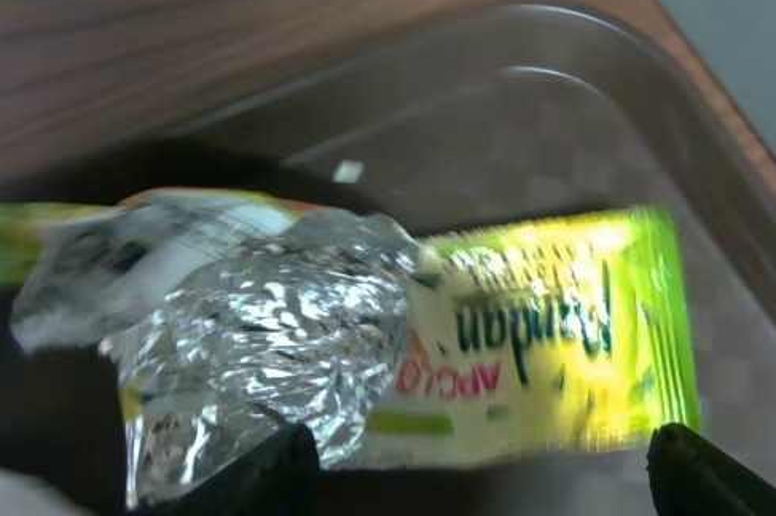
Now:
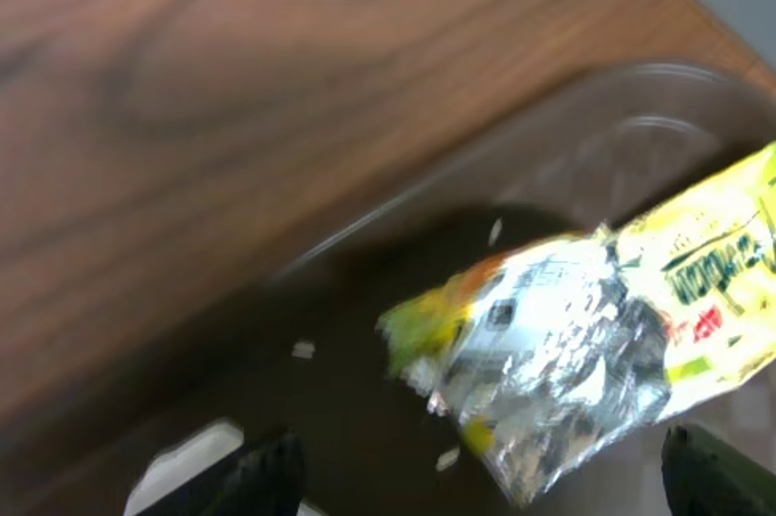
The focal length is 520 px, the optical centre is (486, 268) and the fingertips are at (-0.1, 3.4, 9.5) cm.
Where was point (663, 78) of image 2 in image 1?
[566, 20]
